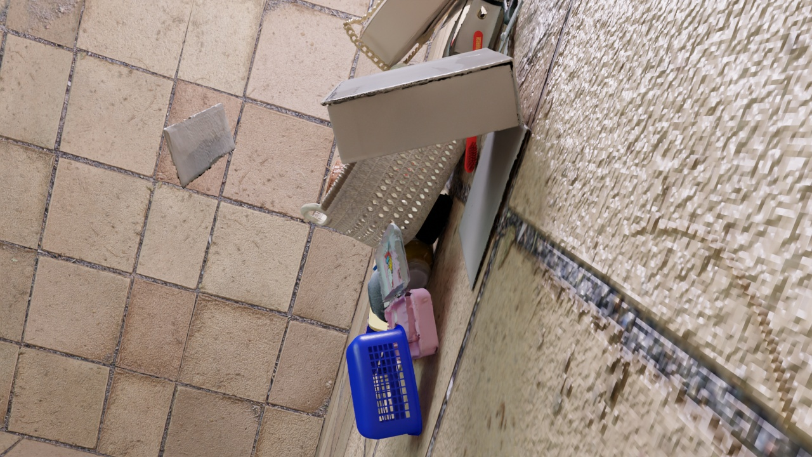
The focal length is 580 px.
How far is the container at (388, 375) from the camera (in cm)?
62.3
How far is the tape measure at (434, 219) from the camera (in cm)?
79.7
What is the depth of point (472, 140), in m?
0.728
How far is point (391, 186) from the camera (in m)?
0.731
